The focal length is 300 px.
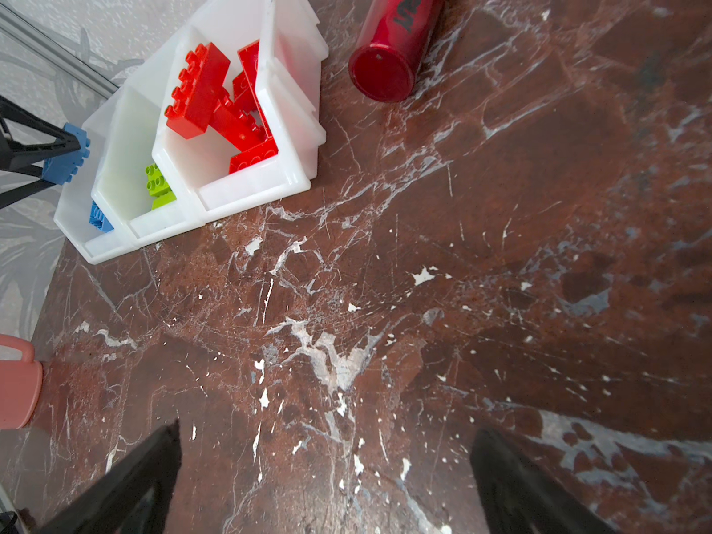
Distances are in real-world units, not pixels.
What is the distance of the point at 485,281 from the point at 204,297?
0.244m

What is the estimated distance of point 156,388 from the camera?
0.277 metres

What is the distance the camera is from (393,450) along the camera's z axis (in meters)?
0.170

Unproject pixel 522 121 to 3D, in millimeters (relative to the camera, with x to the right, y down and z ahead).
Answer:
(94, -78, 187)

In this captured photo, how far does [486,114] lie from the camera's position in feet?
0.651

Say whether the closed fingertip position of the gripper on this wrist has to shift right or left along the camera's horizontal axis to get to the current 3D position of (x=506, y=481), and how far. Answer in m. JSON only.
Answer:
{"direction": "right", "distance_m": 0.050}

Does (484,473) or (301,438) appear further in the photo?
(301,438)

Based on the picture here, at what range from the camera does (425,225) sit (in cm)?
19.7

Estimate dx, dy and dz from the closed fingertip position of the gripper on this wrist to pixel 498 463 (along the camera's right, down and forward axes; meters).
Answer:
(0.049, -0.003, -0.009)

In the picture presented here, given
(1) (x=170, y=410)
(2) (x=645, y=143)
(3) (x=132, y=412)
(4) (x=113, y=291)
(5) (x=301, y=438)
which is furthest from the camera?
(4) (x=113, y=291)

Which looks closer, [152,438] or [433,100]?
[152,438]

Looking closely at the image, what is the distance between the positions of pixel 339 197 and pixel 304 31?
131mm

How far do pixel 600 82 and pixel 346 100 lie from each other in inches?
6.48

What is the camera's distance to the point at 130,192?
0.308 meters

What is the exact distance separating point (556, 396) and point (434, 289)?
71 millimetres

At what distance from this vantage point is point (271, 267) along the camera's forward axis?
0.817 feet

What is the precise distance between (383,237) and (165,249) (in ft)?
0.914

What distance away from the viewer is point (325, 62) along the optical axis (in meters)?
0.285

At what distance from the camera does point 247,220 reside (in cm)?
28.0

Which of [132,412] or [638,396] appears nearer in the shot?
[638,396]

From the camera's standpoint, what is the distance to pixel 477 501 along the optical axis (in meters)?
0.148

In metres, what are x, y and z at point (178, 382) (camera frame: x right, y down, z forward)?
(-0.167, 0.102, 0.264)

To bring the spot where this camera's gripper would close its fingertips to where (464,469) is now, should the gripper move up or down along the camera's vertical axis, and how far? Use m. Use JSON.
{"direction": "down", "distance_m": 0.042}

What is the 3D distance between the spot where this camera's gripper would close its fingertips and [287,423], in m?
0.126

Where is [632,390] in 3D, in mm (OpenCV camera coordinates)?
(112, 48, 138)

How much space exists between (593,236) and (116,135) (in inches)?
16.65

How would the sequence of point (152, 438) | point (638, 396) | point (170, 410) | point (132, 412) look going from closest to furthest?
1. point (152, 438)
2. point (638, 396)
3. point (170, 410)
4. point (132, 412)
